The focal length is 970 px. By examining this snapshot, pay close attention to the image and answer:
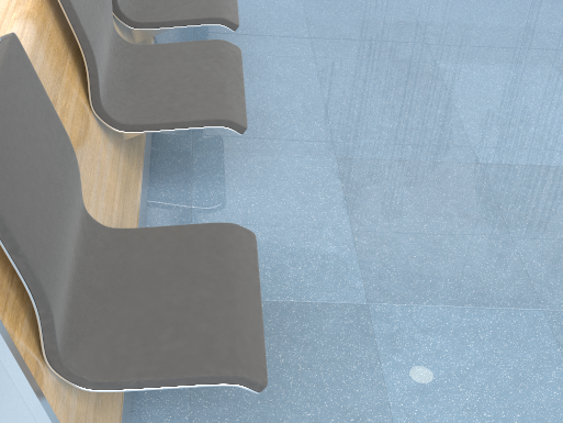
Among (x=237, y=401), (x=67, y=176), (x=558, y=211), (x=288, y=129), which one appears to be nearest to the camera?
(x=67, y=176)

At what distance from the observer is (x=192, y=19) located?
10.5 feet

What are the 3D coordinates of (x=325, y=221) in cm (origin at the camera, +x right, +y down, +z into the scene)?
(13, 3, 305)

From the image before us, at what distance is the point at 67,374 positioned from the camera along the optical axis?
1895 millimetres

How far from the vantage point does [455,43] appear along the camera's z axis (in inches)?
163

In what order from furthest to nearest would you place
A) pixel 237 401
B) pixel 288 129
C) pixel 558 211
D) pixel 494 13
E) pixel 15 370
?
pixel 494 13
pixel 288 129
pixel 558 211
pixel 237 401
pixel 15 370

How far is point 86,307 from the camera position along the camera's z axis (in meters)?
2.05

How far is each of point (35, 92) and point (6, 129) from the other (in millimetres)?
236

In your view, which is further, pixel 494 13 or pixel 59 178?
pixel 494 13

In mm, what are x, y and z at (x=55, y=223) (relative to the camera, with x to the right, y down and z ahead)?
(-450, 25, 1913)

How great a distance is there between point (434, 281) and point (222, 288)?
0.93m

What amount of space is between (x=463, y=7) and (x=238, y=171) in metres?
1.76

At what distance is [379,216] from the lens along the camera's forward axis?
3.09 meters

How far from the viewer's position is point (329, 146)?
3398mm

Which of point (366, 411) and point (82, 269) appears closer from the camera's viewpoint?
point (82, 269)

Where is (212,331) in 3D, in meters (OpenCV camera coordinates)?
(-0.14, 0.25, 2.02)

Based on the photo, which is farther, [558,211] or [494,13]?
[494,13]

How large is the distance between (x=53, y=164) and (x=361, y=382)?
3.29ft

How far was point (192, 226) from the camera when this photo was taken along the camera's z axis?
7.55ft

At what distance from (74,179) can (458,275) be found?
4.16 feet

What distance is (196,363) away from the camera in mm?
1949

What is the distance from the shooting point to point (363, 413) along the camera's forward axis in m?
2.43

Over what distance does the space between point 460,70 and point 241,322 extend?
7.22ft
